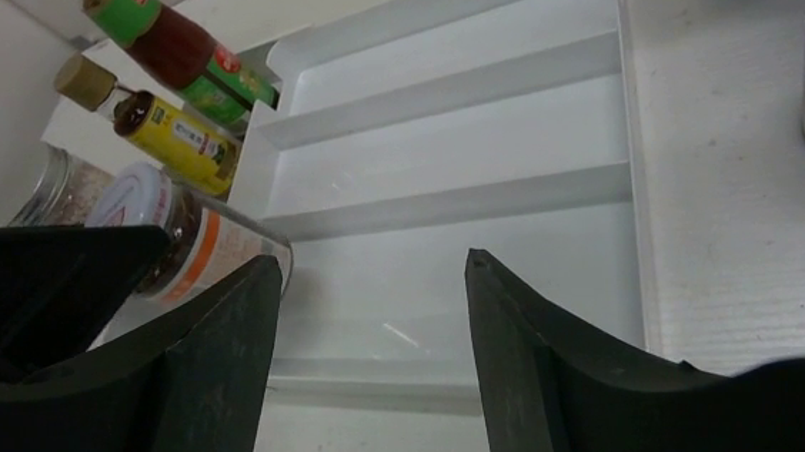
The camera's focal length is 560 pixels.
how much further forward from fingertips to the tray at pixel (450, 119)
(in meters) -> roughly 0.191m
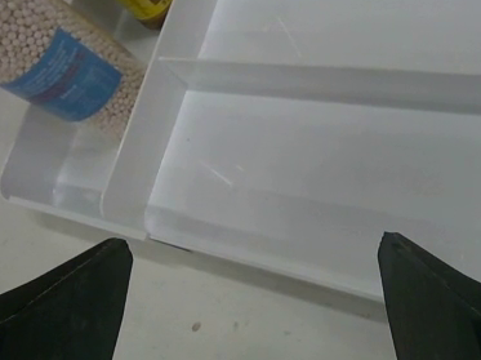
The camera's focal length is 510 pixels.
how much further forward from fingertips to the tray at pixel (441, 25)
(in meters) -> roughly 0.149m
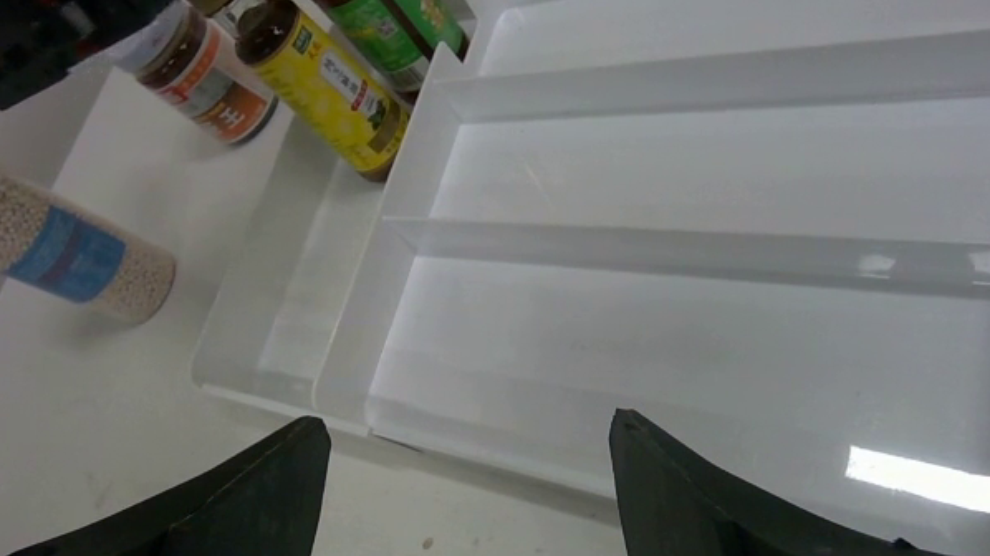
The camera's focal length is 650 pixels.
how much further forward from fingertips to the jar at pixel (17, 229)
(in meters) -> roughly 0.210m
